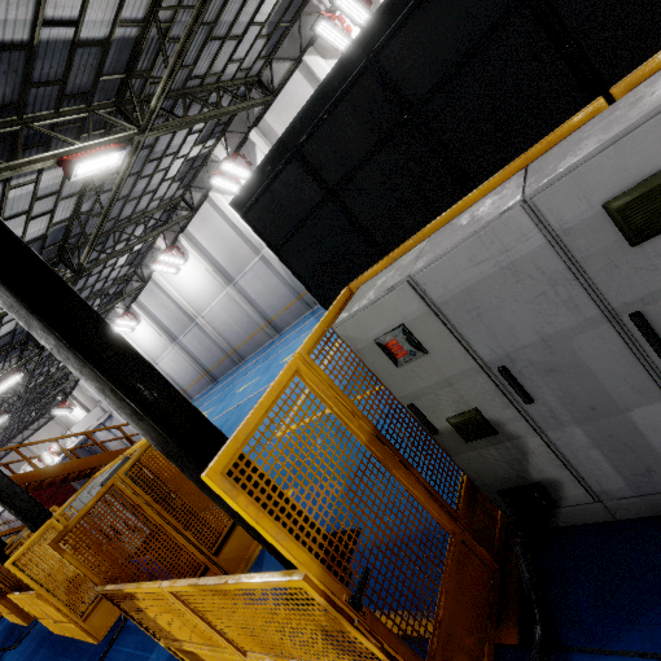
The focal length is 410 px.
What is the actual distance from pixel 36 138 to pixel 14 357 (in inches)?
666

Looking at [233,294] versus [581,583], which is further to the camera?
[233,294]

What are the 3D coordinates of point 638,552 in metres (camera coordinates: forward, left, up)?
(2.60, -1.88, -1.36)

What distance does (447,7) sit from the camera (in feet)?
19.2

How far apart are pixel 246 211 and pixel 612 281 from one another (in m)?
7.96

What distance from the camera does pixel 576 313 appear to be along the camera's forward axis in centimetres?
216

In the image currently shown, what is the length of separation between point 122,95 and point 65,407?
132 feet

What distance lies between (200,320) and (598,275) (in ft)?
85.9

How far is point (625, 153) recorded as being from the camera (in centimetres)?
174

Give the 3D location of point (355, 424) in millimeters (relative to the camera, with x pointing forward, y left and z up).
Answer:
(2791, -163, -633)

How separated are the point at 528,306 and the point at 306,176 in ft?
21.7

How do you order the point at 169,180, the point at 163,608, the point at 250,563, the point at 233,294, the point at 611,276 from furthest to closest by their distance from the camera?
the point at 233,294 → the point at 169,180 → the point at 250,563 → the point at 163,608 → the point at 611,276

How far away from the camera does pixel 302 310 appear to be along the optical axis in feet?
75.0

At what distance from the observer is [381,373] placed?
289 centimetres

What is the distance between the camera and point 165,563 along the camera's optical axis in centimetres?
522

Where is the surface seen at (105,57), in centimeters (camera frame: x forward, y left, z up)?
(962, 531, 641)

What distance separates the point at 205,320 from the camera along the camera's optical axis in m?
26.5

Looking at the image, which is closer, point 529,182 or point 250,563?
point 529,182

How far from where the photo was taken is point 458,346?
8.32ft

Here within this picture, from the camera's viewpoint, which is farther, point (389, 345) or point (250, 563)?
point (250, 563)

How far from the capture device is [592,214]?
1.89 meters

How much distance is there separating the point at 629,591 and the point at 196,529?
506 centimetres

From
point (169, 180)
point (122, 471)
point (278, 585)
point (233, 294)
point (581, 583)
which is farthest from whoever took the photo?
point (233, 294)
